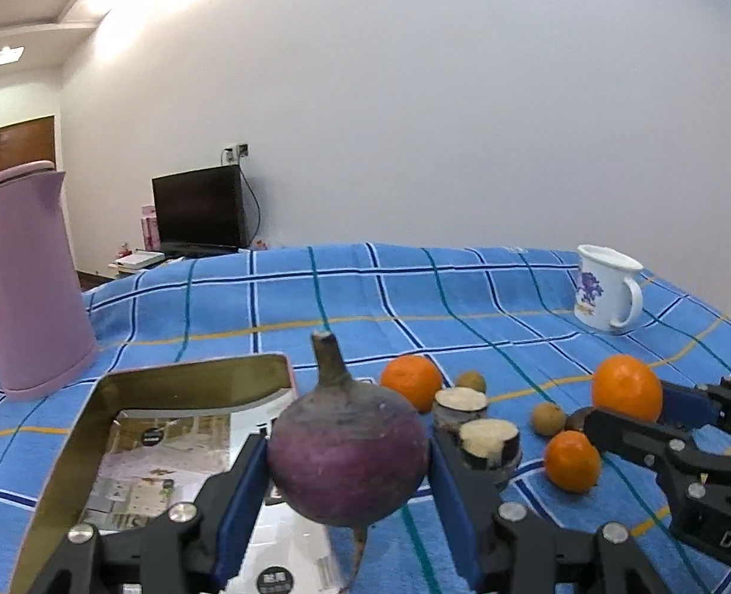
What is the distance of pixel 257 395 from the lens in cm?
25.6

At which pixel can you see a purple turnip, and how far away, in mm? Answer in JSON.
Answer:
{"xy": [348, 458], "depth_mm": 89}

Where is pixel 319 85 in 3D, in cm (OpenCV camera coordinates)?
(-19.6, -99.4, 147.9)

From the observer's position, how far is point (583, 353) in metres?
0.347

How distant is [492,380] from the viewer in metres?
0.302

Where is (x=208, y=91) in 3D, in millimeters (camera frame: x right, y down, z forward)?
(-883, -1246, 1749)

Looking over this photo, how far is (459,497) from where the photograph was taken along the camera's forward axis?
0.079 meters

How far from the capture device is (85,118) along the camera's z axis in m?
2.427

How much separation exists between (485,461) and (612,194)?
1345mm

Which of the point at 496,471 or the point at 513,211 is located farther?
the point at 513,211

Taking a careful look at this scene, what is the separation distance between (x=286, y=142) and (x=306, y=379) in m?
1.623

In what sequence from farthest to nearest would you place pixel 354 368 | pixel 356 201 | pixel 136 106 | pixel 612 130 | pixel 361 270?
pixel 136 106 > pixel 356 201 > pixel 612 130 > pixel 361 270 > pixel 354 368

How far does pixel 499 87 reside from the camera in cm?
116.7

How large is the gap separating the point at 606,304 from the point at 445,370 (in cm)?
27.0

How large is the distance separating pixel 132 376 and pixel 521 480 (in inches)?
11.20

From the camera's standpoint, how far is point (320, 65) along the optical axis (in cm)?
144.2

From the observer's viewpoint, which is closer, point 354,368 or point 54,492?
point 54,492

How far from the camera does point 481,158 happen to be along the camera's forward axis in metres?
1.300
